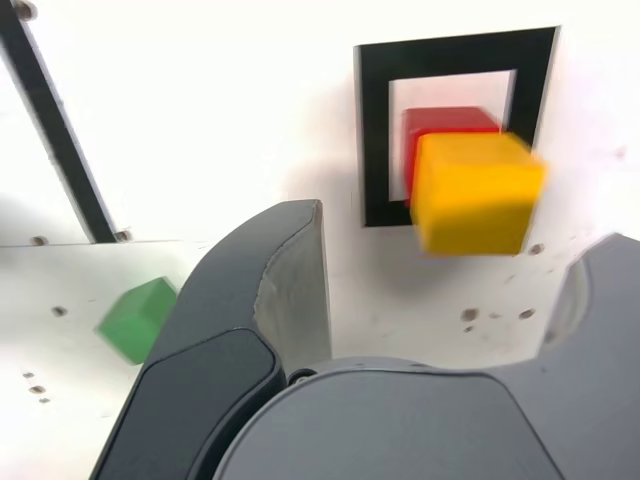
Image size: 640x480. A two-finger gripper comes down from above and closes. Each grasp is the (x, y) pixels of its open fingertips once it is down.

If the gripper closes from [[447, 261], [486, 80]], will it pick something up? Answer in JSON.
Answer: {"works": true}

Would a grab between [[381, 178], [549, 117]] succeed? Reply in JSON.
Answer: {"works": true}

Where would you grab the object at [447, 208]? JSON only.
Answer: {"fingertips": [[370, 163], [551, 196]]}

